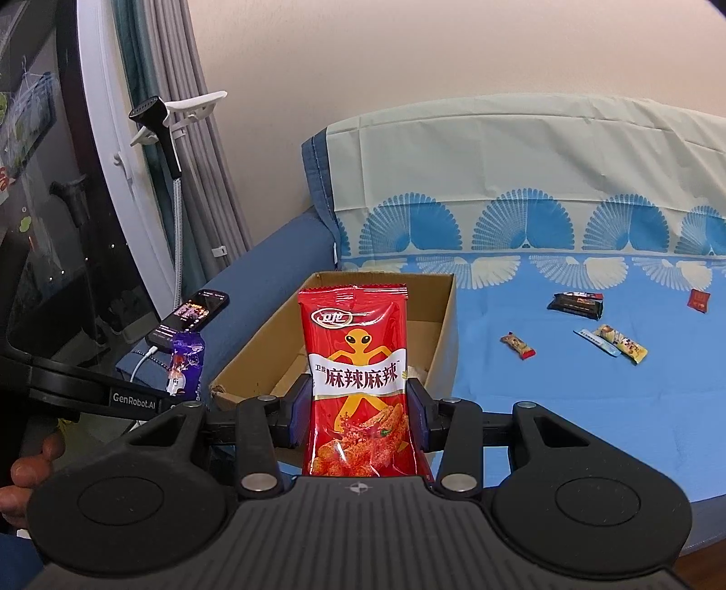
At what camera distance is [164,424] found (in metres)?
0.077

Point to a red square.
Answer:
(697, 301)

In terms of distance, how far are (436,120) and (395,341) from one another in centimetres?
77.4

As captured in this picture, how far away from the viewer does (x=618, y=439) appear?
341 mm

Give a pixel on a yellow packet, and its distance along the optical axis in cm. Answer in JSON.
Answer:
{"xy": [621, 343], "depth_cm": 47.2}

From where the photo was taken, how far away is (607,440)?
0.347 meters

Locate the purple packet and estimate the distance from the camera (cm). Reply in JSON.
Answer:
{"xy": [185, 363], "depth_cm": 22.6}

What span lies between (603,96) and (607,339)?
2.047ft

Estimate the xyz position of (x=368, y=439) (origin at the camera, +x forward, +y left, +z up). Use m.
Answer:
(0.121, -0.003, -0.051)

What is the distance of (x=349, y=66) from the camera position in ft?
2.729

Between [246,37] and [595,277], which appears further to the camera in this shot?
[246,37]

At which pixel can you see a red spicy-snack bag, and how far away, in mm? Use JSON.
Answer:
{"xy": [355, 363], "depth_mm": 141}

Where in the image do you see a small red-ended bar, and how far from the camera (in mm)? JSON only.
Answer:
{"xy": [517, 345], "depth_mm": 550}

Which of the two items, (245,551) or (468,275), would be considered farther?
(468,275)

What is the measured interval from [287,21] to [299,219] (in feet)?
2.248

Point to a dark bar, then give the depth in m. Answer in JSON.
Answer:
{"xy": [576, 304], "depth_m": 0.593}

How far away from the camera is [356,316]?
15.5 cm

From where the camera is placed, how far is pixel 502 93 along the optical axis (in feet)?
2.215

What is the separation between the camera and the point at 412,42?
0.739m

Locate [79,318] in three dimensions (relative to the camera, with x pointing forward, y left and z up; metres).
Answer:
(1.223, 1.355, -0.069)

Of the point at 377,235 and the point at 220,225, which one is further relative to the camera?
the point at 220,225

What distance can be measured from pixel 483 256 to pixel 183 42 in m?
1.236

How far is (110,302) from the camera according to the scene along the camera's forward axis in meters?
1.262
